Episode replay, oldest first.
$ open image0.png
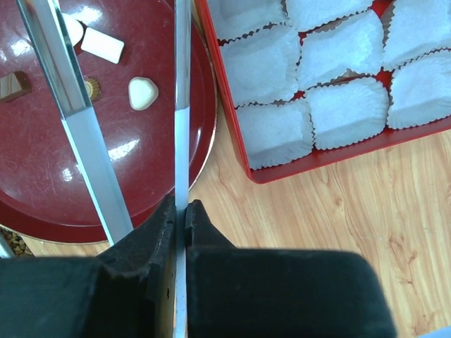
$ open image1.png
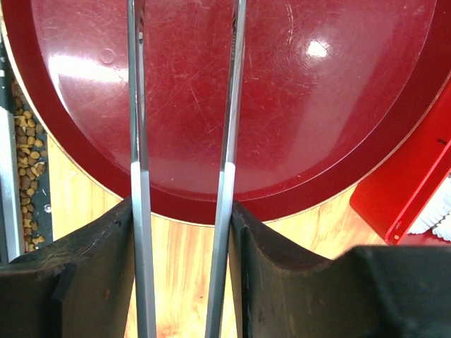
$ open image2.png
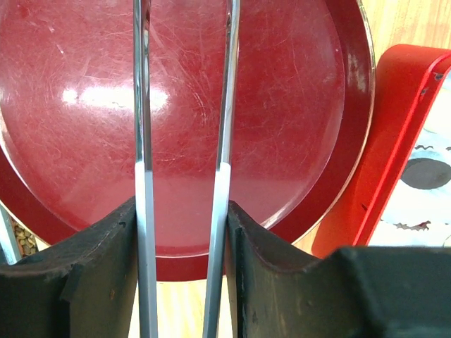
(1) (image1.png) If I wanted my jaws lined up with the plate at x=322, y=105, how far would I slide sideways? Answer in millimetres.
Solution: 107 mm right
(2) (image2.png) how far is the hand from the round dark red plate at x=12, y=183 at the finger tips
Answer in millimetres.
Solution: 187 mm
